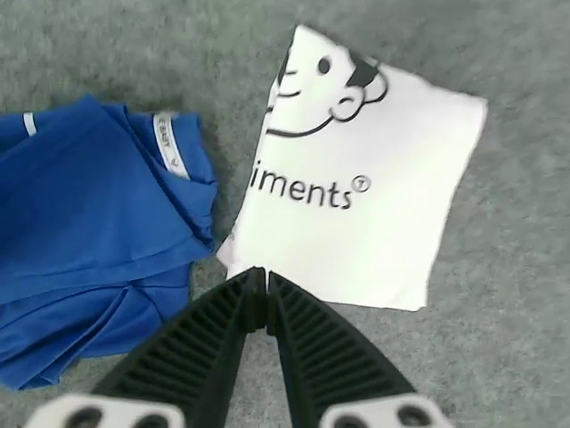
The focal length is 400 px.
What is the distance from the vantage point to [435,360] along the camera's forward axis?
324mm

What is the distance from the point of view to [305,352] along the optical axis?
9.5cm

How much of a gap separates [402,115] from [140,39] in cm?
18.0

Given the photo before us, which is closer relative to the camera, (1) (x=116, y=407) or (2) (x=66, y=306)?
(1) (x=116, y=407)

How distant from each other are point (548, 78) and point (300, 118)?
0.212 metres

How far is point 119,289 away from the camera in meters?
0.261

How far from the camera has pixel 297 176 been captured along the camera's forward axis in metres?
0.267

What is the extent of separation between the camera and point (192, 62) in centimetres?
26.4

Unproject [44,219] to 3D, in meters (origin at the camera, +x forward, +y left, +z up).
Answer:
(0.240, 0.148, -0.003)

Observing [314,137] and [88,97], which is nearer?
[88,97]

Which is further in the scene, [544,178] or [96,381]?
[544,178]

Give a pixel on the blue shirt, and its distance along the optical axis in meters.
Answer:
(80, 222), 0.244 meters

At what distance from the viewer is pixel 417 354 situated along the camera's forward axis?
1.051 ft

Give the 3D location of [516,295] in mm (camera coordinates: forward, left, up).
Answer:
(334, -184, -67)

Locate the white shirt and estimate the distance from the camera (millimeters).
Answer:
[356, 195], 274 millimeters

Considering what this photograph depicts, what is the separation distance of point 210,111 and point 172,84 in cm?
2.9

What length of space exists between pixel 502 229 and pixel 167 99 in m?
0.273

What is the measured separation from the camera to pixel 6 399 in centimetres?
26.1

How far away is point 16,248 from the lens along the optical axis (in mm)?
238
